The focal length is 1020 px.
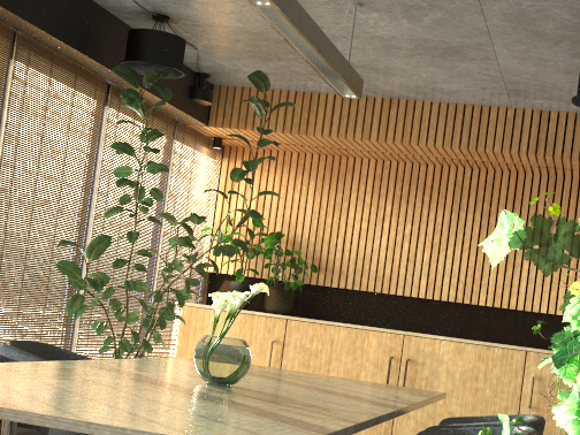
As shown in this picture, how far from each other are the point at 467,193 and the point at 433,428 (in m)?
5.65

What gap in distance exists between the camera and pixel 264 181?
449 inches

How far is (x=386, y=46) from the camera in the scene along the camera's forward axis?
26.6 ft

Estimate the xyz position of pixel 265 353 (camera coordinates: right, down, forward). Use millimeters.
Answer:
(-256, 1414, 10527)

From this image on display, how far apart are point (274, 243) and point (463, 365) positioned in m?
2.43

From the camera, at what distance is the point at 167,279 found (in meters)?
9.77

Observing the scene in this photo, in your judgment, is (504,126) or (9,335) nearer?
(9,335)

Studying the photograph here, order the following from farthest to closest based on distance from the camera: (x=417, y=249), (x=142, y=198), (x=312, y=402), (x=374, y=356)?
1. (x=417, y=249)
2. (x=374, y=356)
3. (x=142, y=198)
4. (x=312, y=402)

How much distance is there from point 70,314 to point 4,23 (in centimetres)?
238

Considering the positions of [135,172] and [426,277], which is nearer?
[135,172]

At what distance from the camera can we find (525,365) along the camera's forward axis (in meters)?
9.80

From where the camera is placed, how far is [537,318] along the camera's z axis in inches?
416

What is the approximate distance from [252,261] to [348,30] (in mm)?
4086

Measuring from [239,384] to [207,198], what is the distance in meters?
6.08

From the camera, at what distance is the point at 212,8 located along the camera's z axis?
7761 mm

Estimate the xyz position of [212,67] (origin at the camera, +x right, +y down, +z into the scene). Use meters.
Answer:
(-0.72, -1.40, 9.71)

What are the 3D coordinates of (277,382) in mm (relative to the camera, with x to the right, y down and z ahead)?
(-69, 948, 5818)

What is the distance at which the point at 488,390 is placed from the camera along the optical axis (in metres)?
9.85

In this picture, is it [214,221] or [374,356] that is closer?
[374,356]

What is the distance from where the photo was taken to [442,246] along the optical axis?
10750 mm

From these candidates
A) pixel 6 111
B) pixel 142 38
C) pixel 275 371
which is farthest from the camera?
pixel 142 38

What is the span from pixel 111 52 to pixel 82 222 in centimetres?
143

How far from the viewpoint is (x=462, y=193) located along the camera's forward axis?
10966mm
